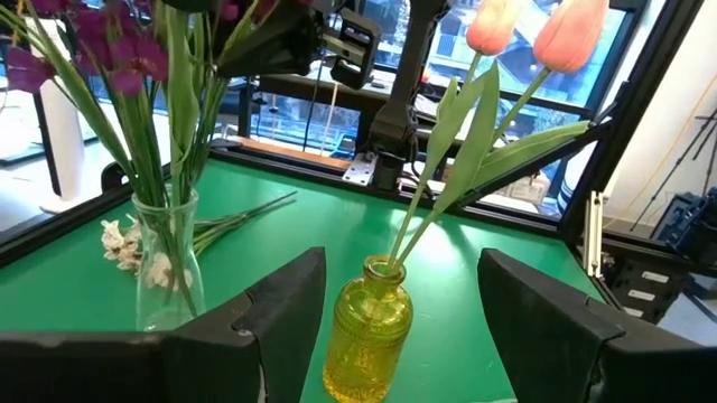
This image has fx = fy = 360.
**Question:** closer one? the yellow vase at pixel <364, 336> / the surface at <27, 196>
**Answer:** The yellow vase at pixel <364, 336>

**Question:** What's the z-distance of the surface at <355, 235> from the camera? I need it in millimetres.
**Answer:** Around 563 mm

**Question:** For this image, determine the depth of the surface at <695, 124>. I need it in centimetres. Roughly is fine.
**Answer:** Around 264 cm

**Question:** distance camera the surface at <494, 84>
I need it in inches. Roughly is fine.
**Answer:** Around 8 in

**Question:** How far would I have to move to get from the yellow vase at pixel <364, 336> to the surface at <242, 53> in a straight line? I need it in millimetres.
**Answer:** Around 219 mm

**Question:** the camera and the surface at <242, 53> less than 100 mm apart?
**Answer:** No

